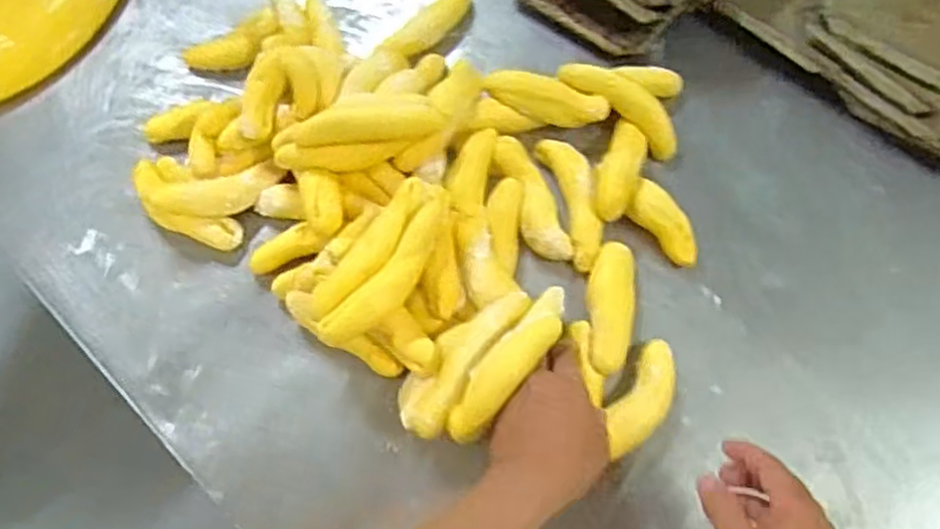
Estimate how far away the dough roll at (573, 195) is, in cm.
65.8
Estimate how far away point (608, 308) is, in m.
0.611
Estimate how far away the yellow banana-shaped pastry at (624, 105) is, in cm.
68.3
